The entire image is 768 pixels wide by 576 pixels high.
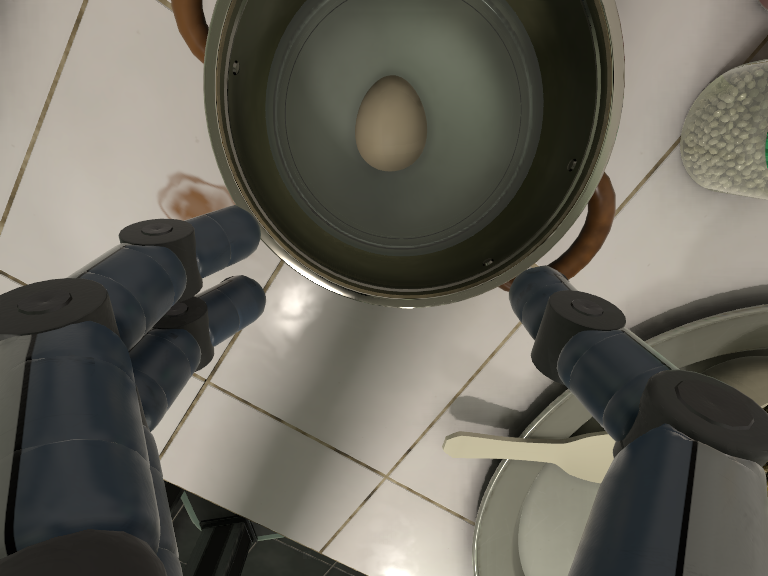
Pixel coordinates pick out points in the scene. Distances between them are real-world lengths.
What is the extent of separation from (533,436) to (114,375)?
0.383 meters

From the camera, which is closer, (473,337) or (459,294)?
(459,294)

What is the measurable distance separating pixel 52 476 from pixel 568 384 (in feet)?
0.320

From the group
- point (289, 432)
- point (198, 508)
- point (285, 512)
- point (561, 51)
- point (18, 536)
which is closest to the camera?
point (18, 536)

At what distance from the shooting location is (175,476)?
1.367 ft

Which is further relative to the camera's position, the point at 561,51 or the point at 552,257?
the point at 552,257

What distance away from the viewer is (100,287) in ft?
0.243

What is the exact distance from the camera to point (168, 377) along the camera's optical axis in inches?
3.74

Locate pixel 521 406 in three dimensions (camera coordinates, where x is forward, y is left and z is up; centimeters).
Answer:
(39.1, -13.0, -11.2)

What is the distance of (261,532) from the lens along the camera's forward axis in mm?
1171

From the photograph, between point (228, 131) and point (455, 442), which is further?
point (455, 442)

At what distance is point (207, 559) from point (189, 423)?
0.897 m

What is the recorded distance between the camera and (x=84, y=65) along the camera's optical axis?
0.291 m

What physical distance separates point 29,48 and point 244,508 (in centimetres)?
43.5

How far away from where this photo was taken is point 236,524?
1133 mm

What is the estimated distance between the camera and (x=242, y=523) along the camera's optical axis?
1.134 meters

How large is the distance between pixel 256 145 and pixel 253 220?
16.1cm

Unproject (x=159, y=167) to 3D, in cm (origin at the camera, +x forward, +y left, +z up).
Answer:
(31.5, 17.1, 9.2)

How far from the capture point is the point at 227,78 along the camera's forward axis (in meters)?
0.205

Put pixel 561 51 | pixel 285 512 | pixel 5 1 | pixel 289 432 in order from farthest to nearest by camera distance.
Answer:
1. pixel 285 512
2. pixel 289 432
3. pixel 5 1
4. pixel 561 51

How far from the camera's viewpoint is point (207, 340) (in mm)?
114

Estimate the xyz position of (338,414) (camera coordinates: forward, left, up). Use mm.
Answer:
(393, 43, -120)

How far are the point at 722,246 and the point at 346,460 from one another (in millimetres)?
384
